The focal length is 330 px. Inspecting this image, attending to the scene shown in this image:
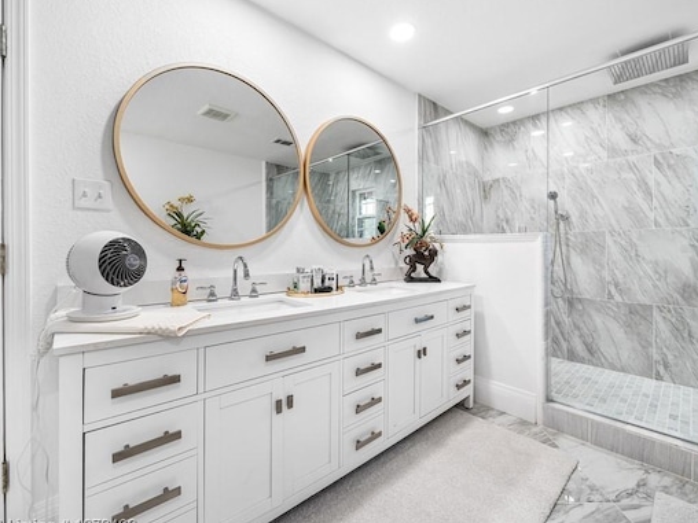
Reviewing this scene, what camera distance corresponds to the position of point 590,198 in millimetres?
2836

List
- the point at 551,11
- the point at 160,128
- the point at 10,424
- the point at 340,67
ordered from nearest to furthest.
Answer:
1. the point at 10,424
2. the point at 160,128
3. the point at 551,11
4. the point at 340,67

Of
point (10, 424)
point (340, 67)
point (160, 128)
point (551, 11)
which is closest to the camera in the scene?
point (10, 424)

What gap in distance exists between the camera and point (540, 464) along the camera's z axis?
1733 mm

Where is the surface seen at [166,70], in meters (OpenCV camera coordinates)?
(-0.86, -0.91, 1.57)

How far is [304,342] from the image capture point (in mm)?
1384

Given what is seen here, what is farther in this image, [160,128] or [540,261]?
[540,261]

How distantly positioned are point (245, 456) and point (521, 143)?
10.1 ft

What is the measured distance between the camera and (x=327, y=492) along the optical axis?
1.57 meters

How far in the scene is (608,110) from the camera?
108 inches

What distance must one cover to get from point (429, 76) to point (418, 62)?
232 millimetres

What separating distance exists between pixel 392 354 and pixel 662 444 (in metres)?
1.46

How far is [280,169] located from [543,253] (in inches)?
69.2

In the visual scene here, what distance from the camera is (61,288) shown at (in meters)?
1.33

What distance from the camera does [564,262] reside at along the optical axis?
2957mm

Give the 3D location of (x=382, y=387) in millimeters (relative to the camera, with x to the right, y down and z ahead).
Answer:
(176, 639, 1703)

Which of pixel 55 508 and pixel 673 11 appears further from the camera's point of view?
pixel 673 11

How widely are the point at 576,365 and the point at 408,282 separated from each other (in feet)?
5.58

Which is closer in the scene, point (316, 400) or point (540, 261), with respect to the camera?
point (316, 400)

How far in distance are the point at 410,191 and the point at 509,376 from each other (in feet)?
5.31

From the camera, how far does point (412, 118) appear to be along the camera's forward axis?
2.86 m

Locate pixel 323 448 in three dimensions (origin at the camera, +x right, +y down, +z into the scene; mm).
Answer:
(-104, 795, 1453)

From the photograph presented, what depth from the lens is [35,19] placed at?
1284mm
